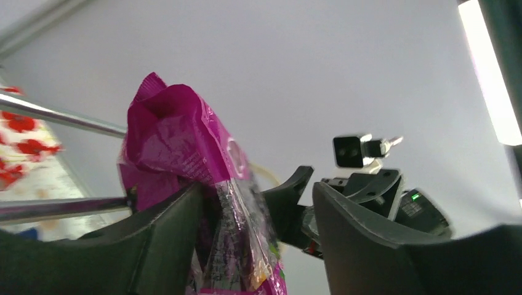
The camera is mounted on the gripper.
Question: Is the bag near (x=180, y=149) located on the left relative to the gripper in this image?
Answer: Yes

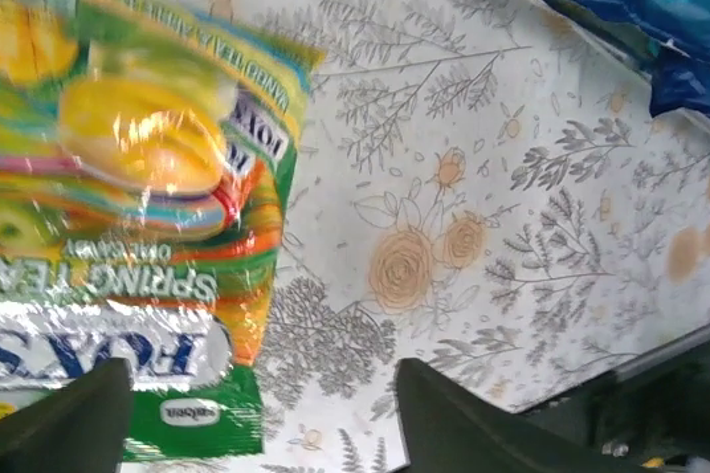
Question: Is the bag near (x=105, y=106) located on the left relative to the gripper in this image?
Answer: Yes

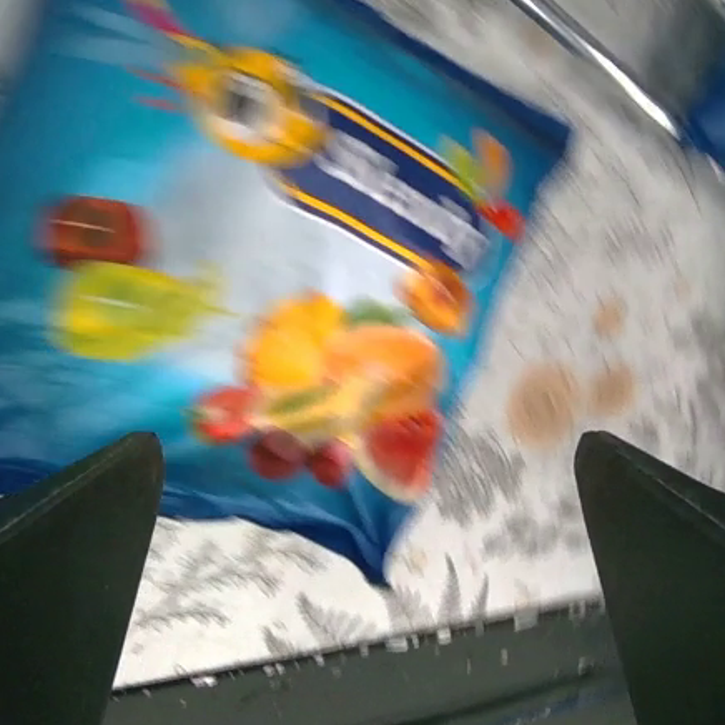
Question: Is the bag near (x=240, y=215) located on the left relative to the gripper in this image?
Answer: Yes

